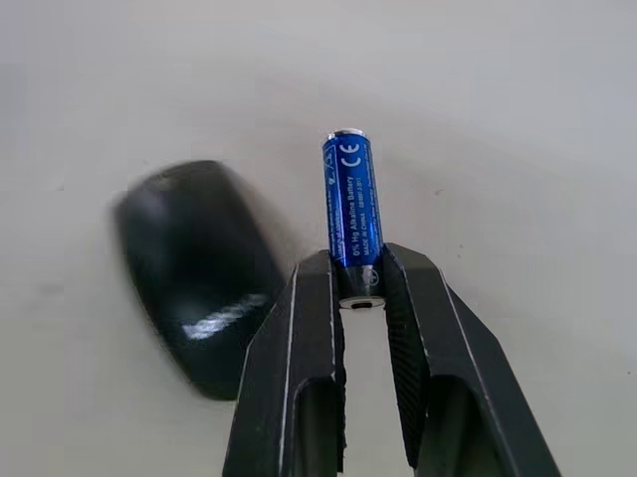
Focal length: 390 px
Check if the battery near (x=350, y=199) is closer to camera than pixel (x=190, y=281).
yes

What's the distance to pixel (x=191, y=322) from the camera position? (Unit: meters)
0.136 m

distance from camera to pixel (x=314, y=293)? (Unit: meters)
0.074 m

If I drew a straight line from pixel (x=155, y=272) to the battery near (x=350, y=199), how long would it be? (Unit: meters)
0.085 m

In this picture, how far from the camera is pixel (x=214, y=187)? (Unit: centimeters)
16.1 cm

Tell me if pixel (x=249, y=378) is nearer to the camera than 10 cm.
yes

